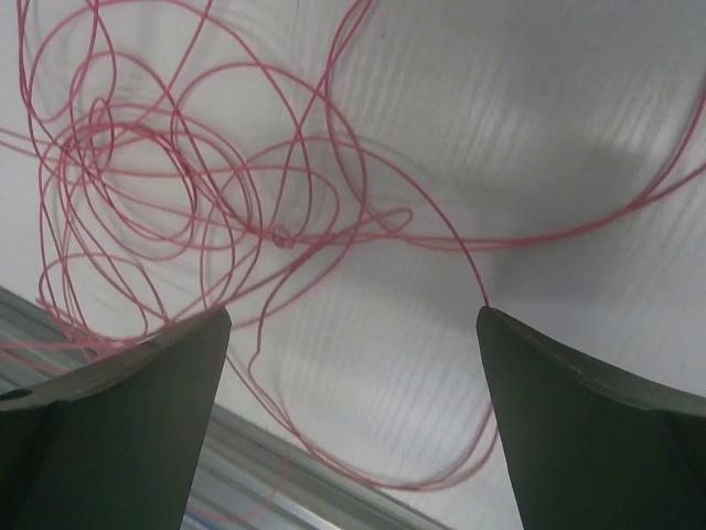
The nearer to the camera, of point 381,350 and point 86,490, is point 86,490.
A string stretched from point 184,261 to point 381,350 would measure 10.5 centimeters.
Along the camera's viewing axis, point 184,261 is 20.9 centimeters out.
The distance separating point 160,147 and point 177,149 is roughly 0.9 centimeters.
